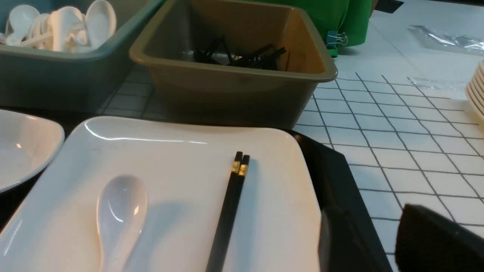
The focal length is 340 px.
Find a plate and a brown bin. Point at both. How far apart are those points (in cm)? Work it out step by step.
Plate: pixel (177, 156), depth ≈ 35.8 cm
Brown bin: pixel (217, 95), depth ≈ 39.4 cm
Gap in the image plane ≈ 7.9 cm
Depth gap = 39.4 − 35.8 = 3.6 cm
Total distance = √(gap in the image plane² + depth gap²) = √(7.9² + 3.6²) = 8.7 cm
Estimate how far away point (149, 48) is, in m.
0.404
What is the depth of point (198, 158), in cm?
35.8
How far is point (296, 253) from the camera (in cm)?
27.3
